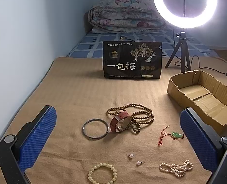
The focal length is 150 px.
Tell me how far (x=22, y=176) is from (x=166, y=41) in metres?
1.198

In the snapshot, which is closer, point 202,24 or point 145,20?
point 202,24

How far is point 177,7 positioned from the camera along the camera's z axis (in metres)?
0.470

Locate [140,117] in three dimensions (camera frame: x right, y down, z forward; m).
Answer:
(0.075, 0.074, 0.416)

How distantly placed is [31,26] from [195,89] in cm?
68.5

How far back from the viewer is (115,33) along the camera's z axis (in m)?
1.247

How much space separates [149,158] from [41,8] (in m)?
0.688

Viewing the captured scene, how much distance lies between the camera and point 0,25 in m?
0.321

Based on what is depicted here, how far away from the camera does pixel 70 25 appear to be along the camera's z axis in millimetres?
907

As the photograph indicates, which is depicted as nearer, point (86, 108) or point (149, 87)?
point (86, 108)

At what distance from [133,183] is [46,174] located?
0.627 ft

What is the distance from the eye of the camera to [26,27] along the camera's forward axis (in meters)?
0.458

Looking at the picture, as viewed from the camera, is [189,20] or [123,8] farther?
[123,8]

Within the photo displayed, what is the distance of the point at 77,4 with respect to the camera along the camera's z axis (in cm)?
97.1

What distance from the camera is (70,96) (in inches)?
20.13

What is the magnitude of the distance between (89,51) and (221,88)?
75.7 cm

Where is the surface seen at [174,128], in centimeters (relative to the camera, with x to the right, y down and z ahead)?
(16.5, 10.5, 38.3)

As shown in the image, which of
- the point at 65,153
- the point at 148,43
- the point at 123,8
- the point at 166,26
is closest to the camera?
the point at 65,153

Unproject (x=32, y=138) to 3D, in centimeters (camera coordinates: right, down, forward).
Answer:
(-4.9, 3.1, 8.0)

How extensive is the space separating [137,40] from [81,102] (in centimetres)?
78.9

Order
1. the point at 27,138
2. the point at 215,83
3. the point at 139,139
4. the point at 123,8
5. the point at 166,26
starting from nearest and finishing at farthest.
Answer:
the point at 27,138 → the point at 139,139 → the point at 215,83 → the point at 123,8 → the point at 166,26

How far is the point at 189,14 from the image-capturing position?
1.547 feet

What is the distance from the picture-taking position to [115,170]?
11.82 inches
